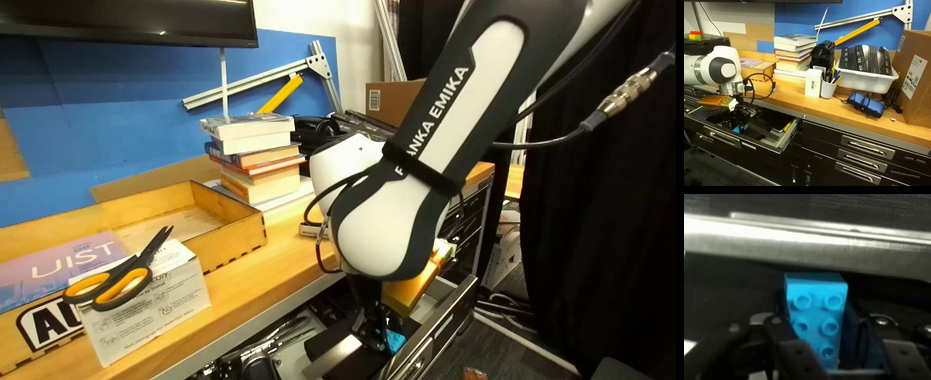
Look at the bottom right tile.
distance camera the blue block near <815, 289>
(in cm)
14.6 centimetres.
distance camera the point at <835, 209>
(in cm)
92.2 centimetres.
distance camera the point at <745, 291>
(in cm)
20.7 centimetres.
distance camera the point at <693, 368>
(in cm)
8.7 centimetres.
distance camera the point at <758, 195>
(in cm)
90.3 centimetres.
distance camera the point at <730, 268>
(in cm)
20.3 centimetres.
